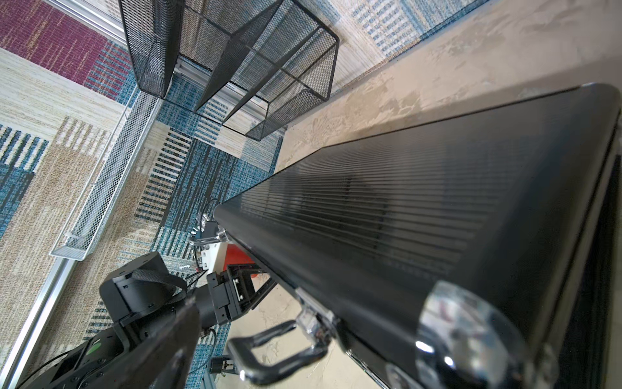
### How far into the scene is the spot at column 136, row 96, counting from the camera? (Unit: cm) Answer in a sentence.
The spot at column 136, row 96 appears at a camera distance of 58.3 centimetres.

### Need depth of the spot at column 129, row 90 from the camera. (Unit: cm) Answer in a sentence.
Looking through the camera, the spot at column 129, row 90 is about 57.5 centimetres away.

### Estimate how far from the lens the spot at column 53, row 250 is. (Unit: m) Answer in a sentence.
Looking through the camera, the spot at column 53, row 250 is about 0.430 metres away.

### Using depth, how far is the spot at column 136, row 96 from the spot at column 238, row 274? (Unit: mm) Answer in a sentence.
From the spot at column 136, row 96 to the spot at column 238, row 274 it is 571 millimetres.

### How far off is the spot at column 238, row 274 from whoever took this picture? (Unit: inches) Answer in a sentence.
Along the camera's viewing axis, the spot at column 238, row 274 is 12.2 inches out.

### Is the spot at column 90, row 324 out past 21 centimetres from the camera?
Yes.

